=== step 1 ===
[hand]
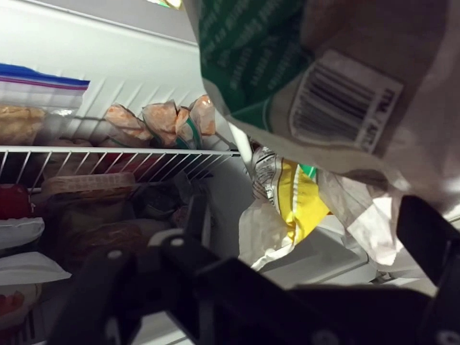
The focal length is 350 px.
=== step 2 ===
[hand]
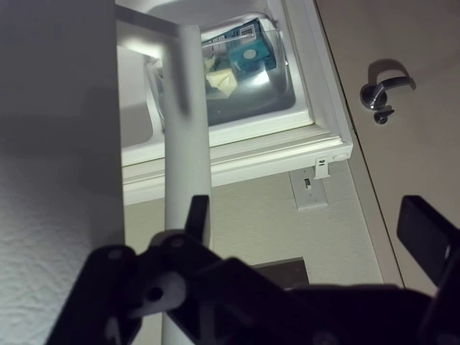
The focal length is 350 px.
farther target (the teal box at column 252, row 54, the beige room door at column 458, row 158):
beige room door
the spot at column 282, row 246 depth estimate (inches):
31.5
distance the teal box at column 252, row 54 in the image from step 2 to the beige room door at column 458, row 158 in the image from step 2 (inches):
24.7
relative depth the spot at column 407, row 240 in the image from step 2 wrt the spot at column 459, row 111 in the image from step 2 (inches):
-29.2
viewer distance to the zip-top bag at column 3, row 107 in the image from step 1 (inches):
21.8
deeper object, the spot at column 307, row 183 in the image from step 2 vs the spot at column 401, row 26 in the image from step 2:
spot at column 401, row 26 in the image from step 2
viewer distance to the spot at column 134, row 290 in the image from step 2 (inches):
4.3
